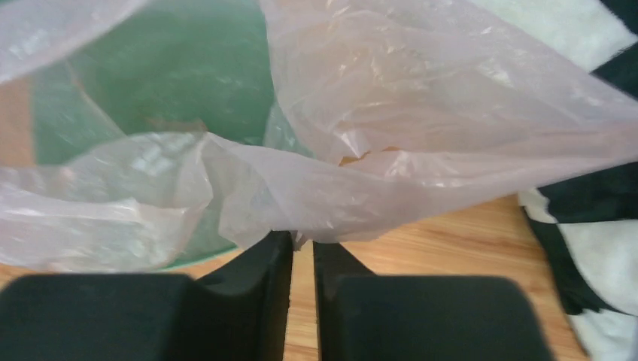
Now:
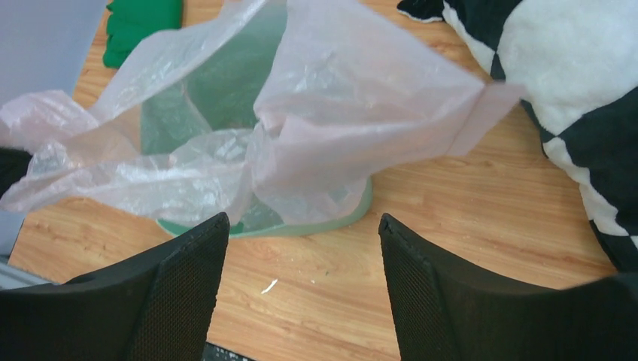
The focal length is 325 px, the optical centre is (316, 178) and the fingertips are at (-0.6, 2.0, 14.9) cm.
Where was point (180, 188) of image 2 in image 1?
[95, 232]
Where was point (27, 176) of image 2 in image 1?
out of view
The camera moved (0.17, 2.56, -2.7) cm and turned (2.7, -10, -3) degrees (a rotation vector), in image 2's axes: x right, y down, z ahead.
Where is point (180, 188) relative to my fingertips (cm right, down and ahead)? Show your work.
In image 1: (95, 232)
Lens distortion: small
Corrected for the turn = (95, 232) rotated by (-2.7, 10, 3) degrees = (166, 233)
Shift in y = 233 - 188 = 45 px
Pixels from centre = 233 - 178 = 55 px
Depth = (focal length · move down - pixels from centre · move ahead) / shift = (325 · 2.56 - 55 · (-2.7)) / 45 = (832 - (-148.5)) / 45 = 980.5 / 45 = 21.8 cm
Right of the camera = (x - centre x) · depth / focal length = (180 - 316) · 21.8 / 325 = -9.1 cm
Down from the camera = (y - centre y) · depth / focal length = (188 - 178) · 21.8 / 325 = 0.7 cm
From the fingertips = (right, down, depth) - fingertips = (-9.1, 0.7, 21.8) - (-0.6, 2.0, 14.9) = (-8.5, -1.3, 6.9) cm
Between the fingers? no
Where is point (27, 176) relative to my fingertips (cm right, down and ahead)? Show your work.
In image 1: out of view, so can't triangulate
Depth by eye ≈ 23.9 cm
Right of the camera ≈ -21.6 cm
Down from the camera ≈ -0.2 cm
From the fingertips = (right, down, depth) - fingertips = (-21.6, -0.2, 23.9) - (-0.6, 2.0, 14.9) = (-21.0, -2.2, 9.0) cm
Between the fingers? no
